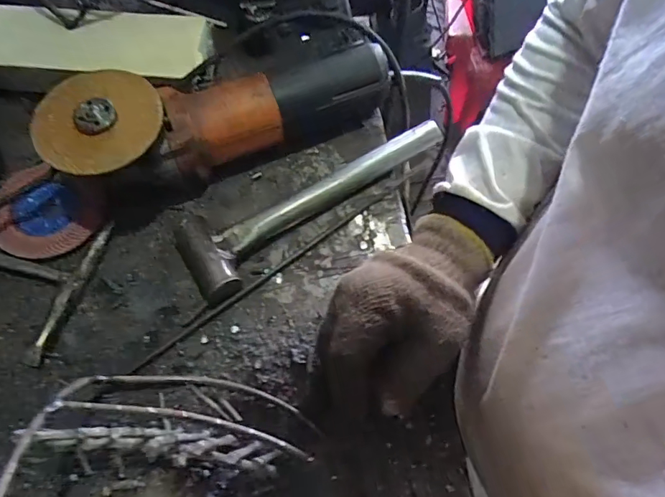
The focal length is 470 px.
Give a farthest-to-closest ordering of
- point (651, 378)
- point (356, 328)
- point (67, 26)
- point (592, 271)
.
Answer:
point (67, 26)
point (356, 328)
point (592, 271)
point (651, 378)

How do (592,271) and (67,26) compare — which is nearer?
(592,271)

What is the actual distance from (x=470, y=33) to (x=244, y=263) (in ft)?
3.910

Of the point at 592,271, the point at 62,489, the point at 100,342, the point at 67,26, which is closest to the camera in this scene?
the point at 592,271

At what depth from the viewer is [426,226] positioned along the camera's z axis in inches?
13.61

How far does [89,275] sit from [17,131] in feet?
0.577

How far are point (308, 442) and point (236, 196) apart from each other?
0.217 meters

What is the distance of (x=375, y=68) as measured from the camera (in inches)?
16.02

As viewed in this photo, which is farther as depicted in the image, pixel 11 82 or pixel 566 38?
pixel 11 82

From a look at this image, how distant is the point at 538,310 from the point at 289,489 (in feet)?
0.664

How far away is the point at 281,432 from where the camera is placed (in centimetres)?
33.5

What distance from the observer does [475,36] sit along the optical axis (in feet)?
4.288

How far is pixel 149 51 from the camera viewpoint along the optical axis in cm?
44.7

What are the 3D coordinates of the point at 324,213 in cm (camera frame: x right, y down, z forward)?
(-0.7, -3.1, 41.0)

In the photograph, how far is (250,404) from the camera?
344mm

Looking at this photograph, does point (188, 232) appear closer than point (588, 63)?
No

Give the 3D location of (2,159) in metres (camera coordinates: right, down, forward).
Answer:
(-0.300, -0.081, 0.427)

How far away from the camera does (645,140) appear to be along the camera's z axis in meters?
0.202

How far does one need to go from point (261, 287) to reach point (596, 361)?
245mm

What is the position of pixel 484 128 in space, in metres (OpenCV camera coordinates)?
(0.112, -0.088, 0.346)

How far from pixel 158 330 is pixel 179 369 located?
0.038m

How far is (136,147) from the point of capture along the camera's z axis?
337mm

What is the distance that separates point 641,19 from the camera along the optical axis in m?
0.215
